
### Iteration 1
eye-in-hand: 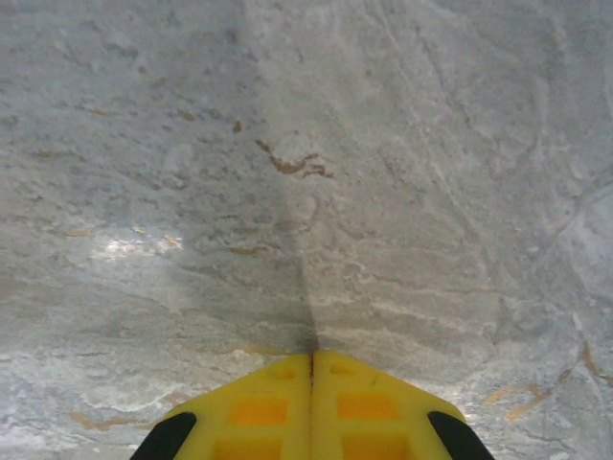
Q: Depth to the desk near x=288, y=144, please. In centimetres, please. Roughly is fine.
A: 7cm

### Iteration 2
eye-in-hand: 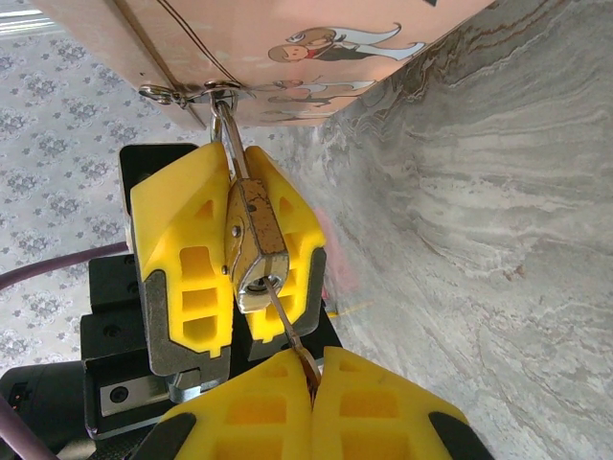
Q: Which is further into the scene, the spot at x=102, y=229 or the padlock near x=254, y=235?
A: the spot at x=102, y=229
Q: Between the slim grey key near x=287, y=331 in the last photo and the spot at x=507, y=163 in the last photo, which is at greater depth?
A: the spot at x=507, y=163 in the last photo
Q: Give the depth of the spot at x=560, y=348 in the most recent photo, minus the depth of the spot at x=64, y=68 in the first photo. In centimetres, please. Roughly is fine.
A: 5cm
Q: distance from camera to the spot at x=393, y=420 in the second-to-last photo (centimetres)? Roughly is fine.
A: 6cm
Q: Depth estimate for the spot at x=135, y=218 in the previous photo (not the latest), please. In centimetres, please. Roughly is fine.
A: 8cm
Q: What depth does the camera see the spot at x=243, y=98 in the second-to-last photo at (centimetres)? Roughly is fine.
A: 7cm
